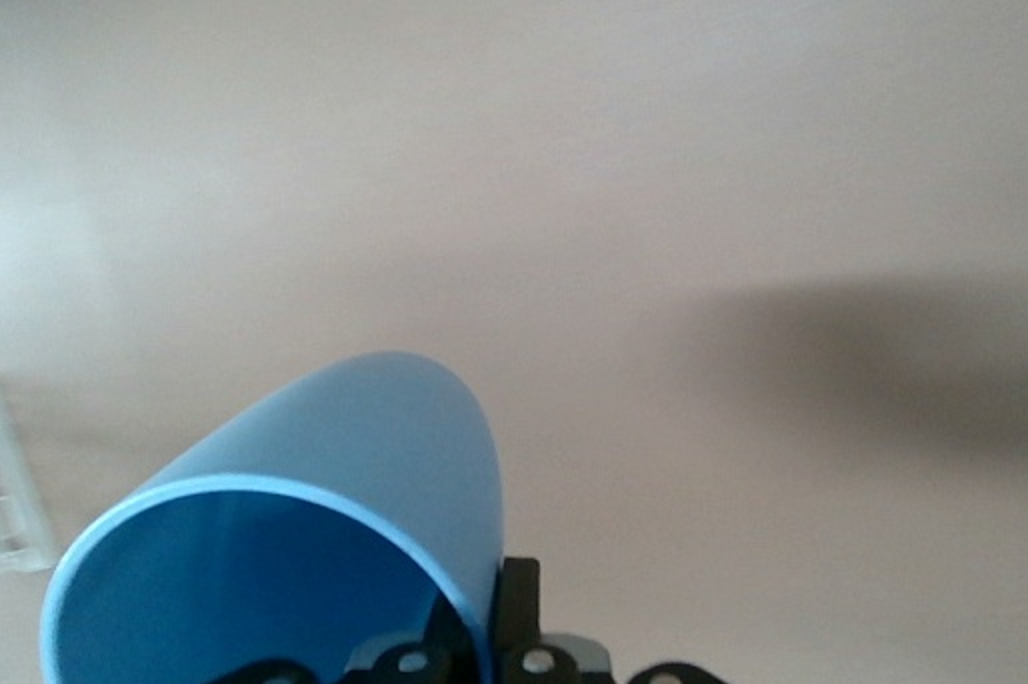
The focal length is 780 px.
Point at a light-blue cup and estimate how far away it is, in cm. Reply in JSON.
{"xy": [307, 535], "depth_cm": 20.0}
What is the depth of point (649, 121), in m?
0.343
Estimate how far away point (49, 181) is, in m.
0.625
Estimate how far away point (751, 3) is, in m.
0.306
